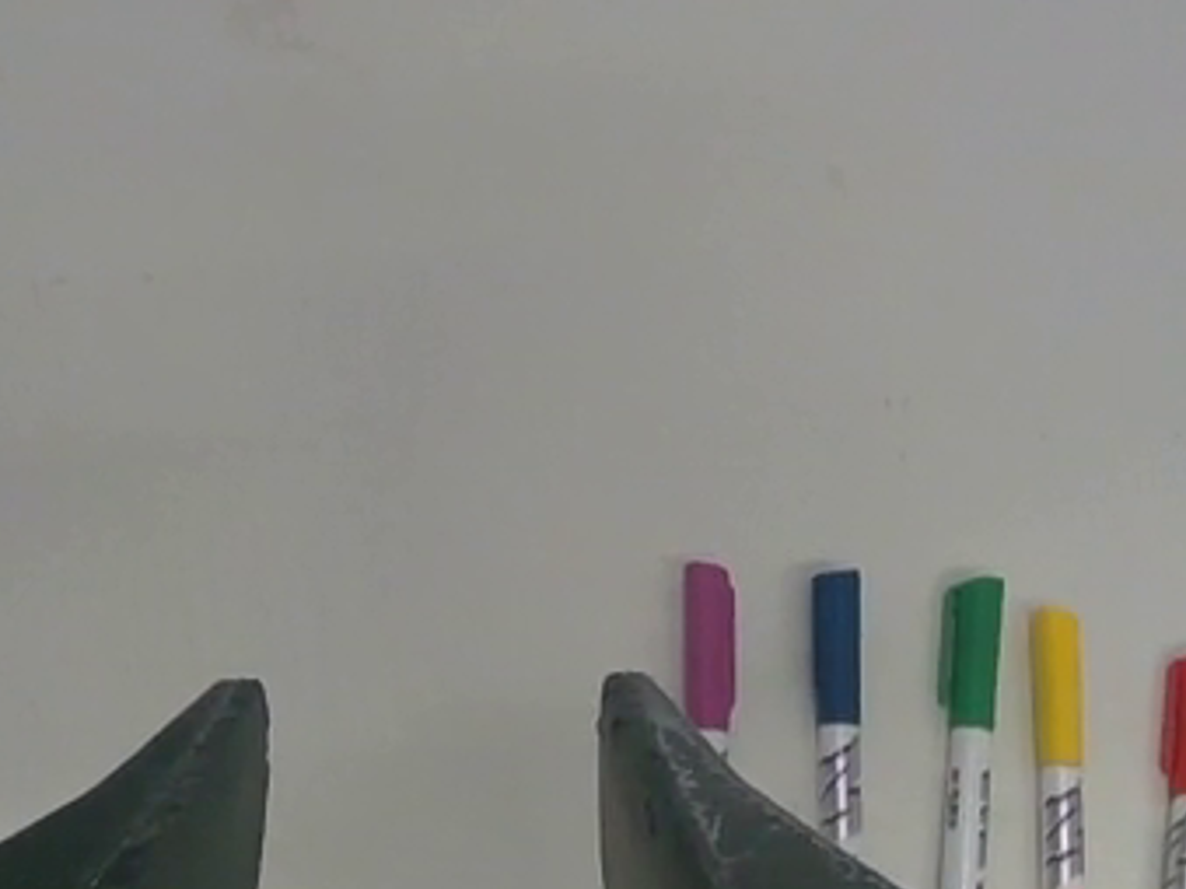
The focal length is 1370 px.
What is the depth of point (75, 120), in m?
0.35
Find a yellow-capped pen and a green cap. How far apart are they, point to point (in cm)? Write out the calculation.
Yellow-capped pen: at (1054, 624), depth ≈ 36.1 cm
Green cap: at (974, 603), depth ≈ 36.1 cm
Difference across the image ≈ 2.2 cm
Depth difference = 36.1 - 36.1 = 0.0 cm
Total distance = √(difference across the image² + depth difference²) = √(2.2² + 0.0²) = 2.2 cm
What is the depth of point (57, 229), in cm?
33.5
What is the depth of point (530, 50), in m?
0.39
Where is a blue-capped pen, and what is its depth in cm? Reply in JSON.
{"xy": [834, 589], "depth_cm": 34.7}
